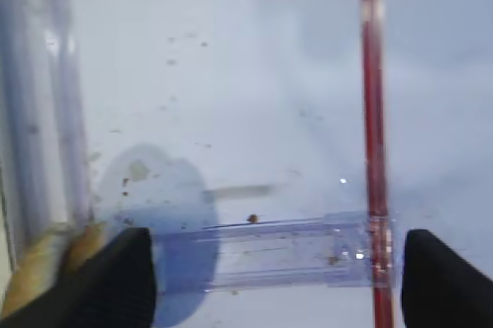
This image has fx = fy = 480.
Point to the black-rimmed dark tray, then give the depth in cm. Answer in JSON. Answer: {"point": null, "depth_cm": null}
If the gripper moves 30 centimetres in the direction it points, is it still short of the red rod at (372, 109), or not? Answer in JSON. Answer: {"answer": false}
